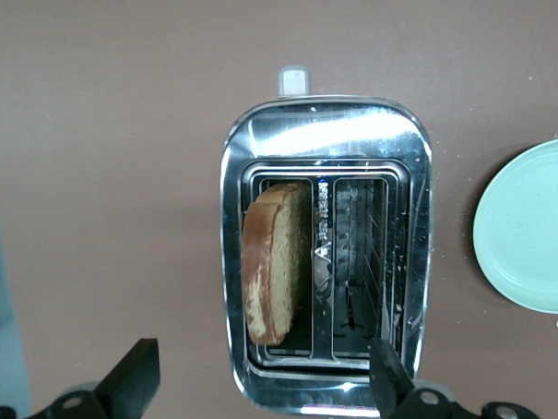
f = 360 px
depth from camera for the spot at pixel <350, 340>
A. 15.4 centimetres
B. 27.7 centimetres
B
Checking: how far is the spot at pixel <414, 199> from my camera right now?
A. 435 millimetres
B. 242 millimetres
B
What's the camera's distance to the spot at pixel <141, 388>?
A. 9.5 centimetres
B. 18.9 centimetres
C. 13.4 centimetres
C
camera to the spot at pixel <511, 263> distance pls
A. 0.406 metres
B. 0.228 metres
A
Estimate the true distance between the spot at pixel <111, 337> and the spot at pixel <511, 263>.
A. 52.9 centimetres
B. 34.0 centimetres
A
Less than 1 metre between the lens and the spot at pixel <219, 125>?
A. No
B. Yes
B
